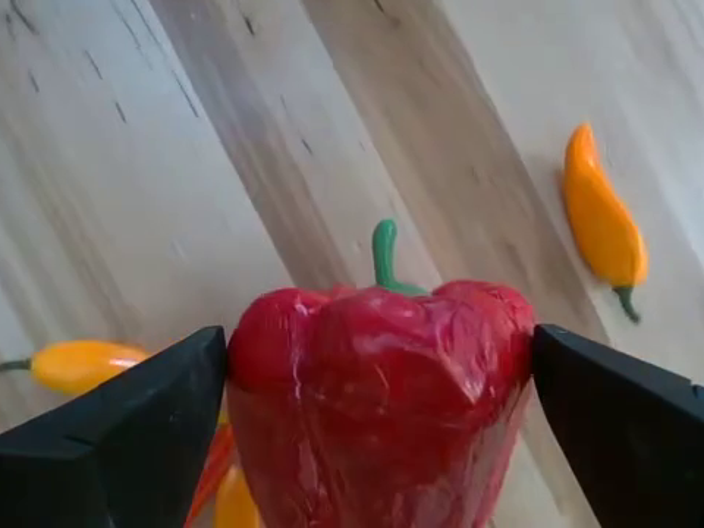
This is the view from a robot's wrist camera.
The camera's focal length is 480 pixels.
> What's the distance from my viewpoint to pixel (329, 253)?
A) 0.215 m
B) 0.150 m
B)
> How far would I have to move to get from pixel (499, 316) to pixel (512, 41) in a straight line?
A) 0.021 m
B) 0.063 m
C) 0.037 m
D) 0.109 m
D)
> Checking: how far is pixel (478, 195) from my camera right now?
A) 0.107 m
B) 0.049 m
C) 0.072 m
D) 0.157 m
D)
